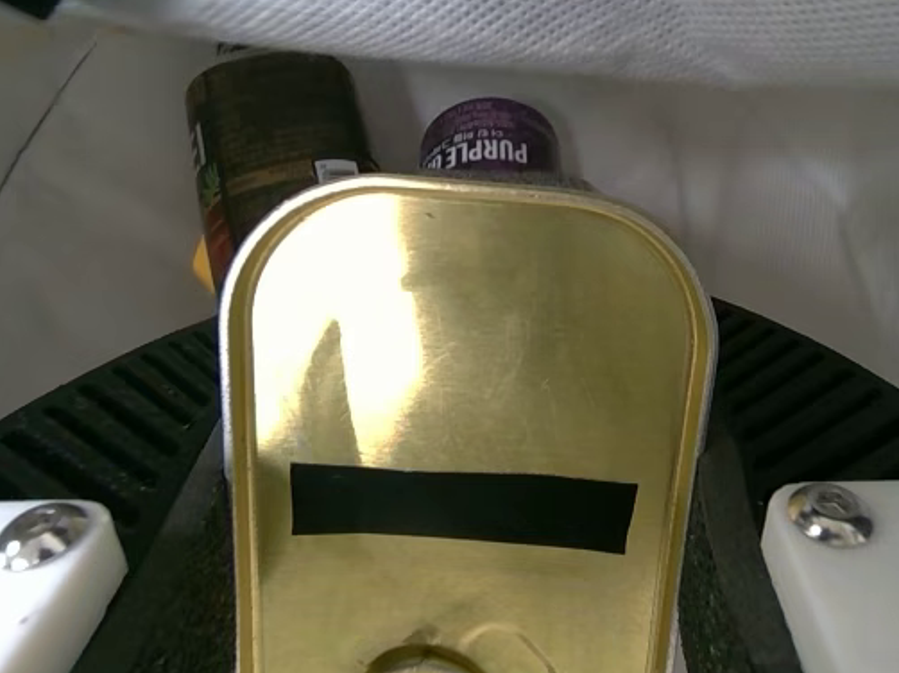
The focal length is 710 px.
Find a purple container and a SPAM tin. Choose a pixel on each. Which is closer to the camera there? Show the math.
Purple container: pixel (491, 135), depth ≈ 25.3 cm
SPAM tin: pixel (473, 265), depth ≈ 8.0 cm
Comparison: 8.0 < 25.3
Closer to the camera: SPAM tin
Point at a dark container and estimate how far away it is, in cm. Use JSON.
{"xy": [276, 127], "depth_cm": 24.4}
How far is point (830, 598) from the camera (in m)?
0.056
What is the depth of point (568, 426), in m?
0.083
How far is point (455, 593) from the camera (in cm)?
8.5
